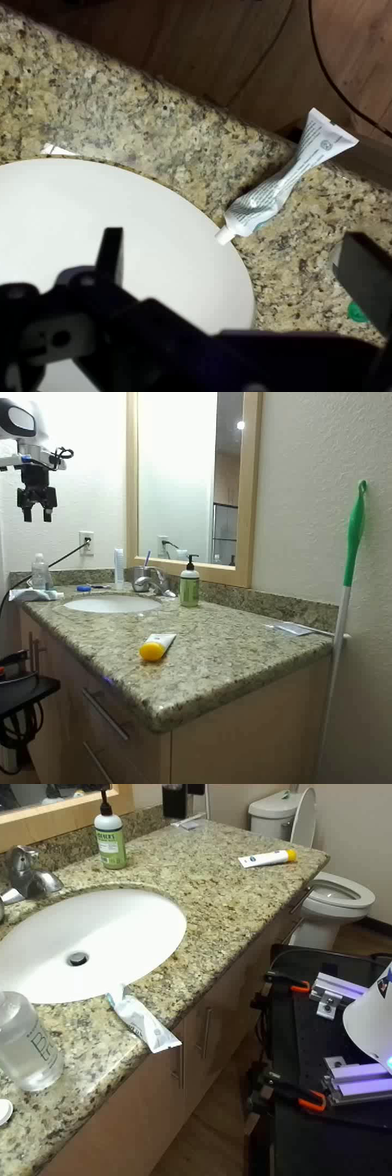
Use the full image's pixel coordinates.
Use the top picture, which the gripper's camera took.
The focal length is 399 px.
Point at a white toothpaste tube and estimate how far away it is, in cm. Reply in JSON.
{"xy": [276, 187], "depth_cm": 40.1}
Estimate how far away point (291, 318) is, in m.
0.486
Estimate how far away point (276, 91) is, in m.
1.186
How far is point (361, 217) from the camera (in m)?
0.436
